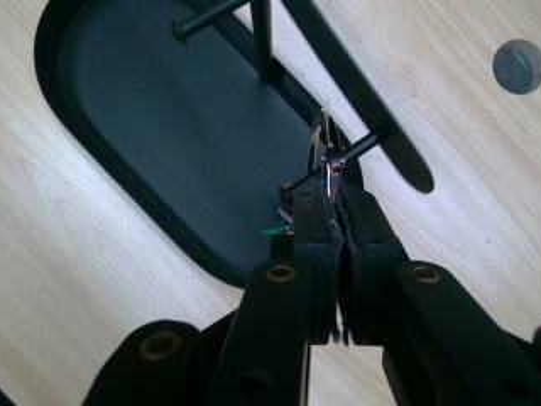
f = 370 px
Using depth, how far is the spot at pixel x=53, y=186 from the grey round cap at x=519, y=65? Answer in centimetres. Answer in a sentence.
It's about 42 centimeters.
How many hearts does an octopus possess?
Three hearts
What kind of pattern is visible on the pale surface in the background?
Light wood grain
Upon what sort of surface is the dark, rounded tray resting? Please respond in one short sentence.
The tray is resting on a flat, light-coloured surface with a wooden appearance.
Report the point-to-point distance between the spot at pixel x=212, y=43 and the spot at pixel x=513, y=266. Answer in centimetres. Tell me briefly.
About 33 centimeters apart.
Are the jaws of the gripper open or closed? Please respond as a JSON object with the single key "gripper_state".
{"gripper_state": "closed"}
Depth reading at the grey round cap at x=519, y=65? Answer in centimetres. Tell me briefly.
Approximately 31 centimeters.
